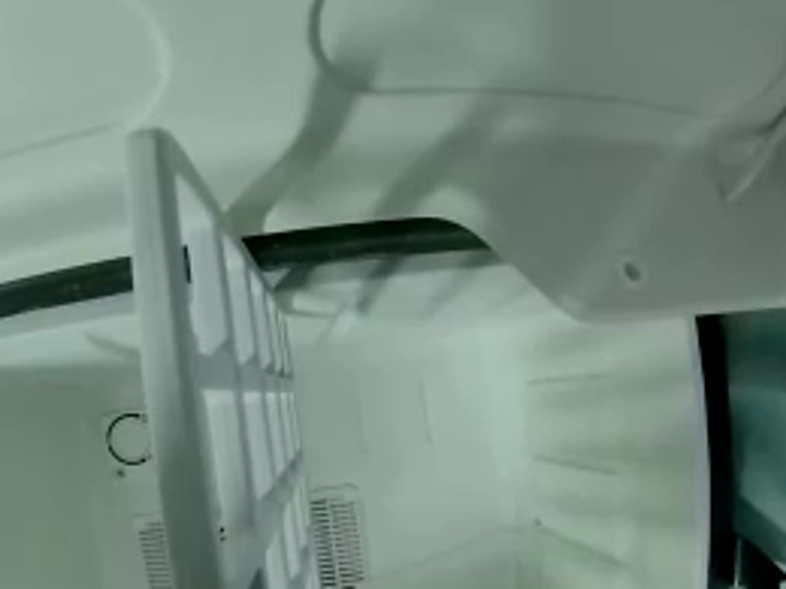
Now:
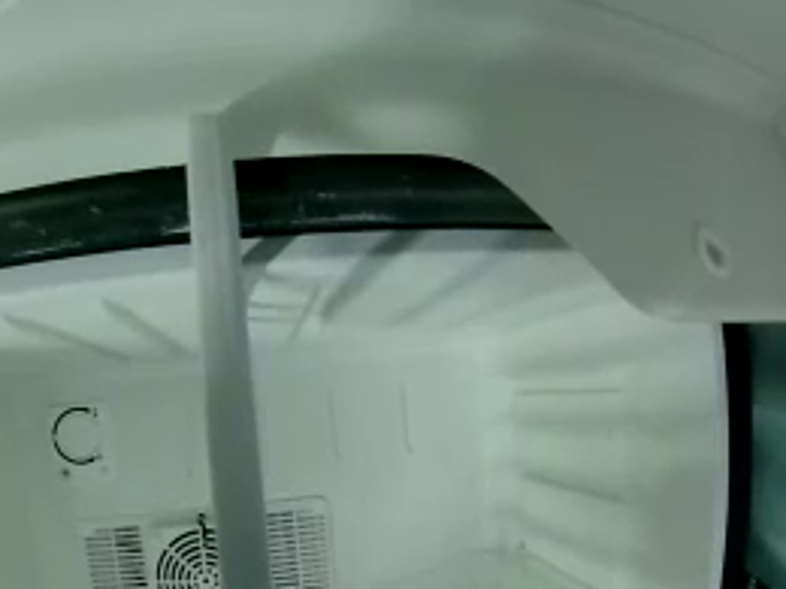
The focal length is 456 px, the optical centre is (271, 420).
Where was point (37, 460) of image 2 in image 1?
[94, 462]
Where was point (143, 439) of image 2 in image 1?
hidden
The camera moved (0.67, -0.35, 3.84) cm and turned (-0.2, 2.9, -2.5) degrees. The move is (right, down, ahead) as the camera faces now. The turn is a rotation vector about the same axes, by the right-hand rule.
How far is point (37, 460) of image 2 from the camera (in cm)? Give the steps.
Match in image 1: (94, 462)
Lens distortion: too large to triangulate
Depth by eye ≈ 33.9 cm
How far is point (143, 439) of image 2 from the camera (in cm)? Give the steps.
Match in image 1: hidden, so can't triangulate
Depth by eye ≈ 34.9 cm
